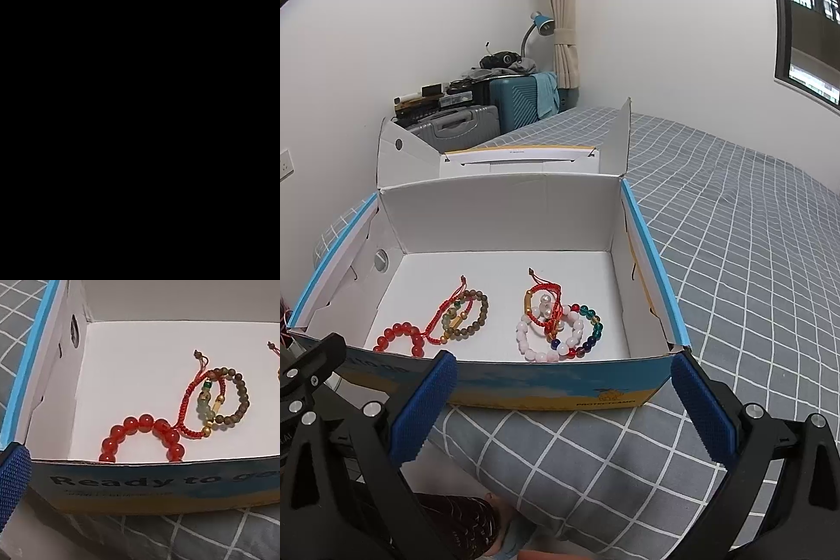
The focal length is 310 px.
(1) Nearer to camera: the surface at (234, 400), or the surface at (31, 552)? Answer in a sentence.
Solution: The closer one is the surface at (234, 400).
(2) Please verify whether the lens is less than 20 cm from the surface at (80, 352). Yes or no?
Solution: No.
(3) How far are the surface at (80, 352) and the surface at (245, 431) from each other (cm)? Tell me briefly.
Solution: Estimated: 18.2 cm.
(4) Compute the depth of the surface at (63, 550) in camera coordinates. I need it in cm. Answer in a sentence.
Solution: The surface at (63, 550) sits about 75.0 cm away.
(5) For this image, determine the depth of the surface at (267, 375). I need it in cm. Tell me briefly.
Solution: Roughly 30.8 cm.
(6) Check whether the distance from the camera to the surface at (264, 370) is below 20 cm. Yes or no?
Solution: No.
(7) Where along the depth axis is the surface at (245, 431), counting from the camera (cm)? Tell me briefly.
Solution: Around 27.5 cm.
